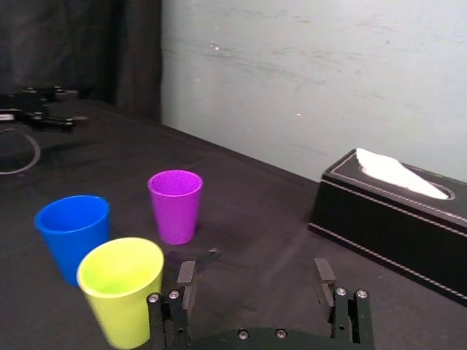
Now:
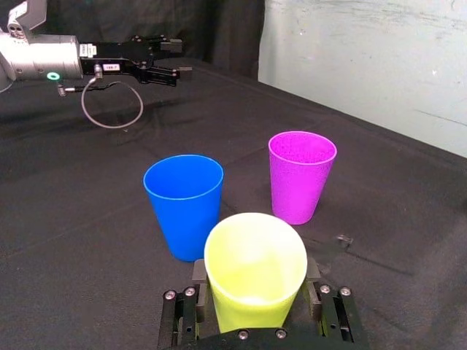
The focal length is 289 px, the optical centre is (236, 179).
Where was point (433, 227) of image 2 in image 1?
[282, 235]
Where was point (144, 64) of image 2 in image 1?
[37, 114]
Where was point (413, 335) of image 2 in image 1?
[256, 311]
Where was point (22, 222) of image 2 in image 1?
out of view
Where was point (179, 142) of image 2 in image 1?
[78, 183]
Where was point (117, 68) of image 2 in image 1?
[9, 117]
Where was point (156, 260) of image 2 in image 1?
[52, 290]
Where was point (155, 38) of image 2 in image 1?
[49, 89]
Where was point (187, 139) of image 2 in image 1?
[86, 180]
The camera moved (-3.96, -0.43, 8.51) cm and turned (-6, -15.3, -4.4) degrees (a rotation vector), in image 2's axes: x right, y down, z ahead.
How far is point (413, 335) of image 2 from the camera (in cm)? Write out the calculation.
Same point in image 1: (256, 311)
Lens distortion: small
Corrected for the turn = (256, 311) rotated by (6, 15.3, 4.4) degrees = (325, 286)
Shift in x = 325 − 413 = -88 px
Pixels from centre = 325 − 236 = 89 px
Depth = (focal length × move right − pixels from centre × move ahead) / shift = (289 × (-3.96) − 89 × 8.51) / (-88) = (-1144.44 − 757.39) / (-88) = -1901.83 / (-88) = 21.6 cm
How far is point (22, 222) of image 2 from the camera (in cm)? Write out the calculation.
Same point in image 1: out of view, so can't triangulate
Estimated depth ≈ 30.2 cm
